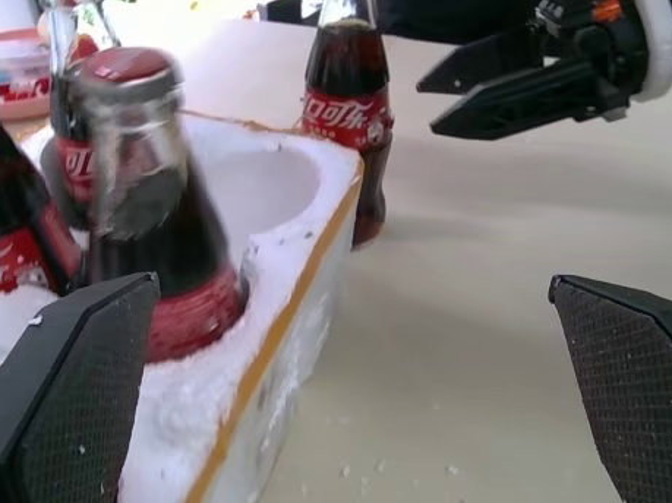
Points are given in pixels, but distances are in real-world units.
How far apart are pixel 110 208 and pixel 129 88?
0.040 meters

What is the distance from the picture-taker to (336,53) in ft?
1.027

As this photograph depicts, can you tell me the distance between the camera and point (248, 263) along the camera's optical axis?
0.764 feet

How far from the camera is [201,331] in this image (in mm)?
199

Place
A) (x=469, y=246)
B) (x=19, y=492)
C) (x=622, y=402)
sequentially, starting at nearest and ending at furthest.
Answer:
(x=19, y=492) → (x=622, y=402) → (x=469, y=246)

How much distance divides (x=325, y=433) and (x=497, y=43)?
0.249 m

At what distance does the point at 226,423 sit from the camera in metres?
0.176

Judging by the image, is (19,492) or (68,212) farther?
(68,212)

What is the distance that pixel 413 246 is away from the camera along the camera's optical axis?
0.384m

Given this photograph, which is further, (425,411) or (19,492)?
(425,411)

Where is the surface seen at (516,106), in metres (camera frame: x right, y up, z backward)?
(0.088, 0.072, -0.289)

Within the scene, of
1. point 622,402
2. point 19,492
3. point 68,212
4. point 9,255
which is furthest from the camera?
point 68,212

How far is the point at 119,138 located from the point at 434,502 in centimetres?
19.6

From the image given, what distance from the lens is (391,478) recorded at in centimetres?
25.9

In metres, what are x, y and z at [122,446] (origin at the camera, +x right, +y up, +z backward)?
(-0.031, -0.028, -0.081)

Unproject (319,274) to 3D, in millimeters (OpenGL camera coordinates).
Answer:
(-7, -10, -249)

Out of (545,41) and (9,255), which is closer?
(9,255)

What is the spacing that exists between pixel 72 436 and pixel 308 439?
0.218 m

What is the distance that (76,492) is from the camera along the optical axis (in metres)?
0.067

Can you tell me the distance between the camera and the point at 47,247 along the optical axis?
0.227m

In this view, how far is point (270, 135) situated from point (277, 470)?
0.537 feet

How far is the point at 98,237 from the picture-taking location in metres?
0.183

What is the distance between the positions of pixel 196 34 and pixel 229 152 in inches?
18.60
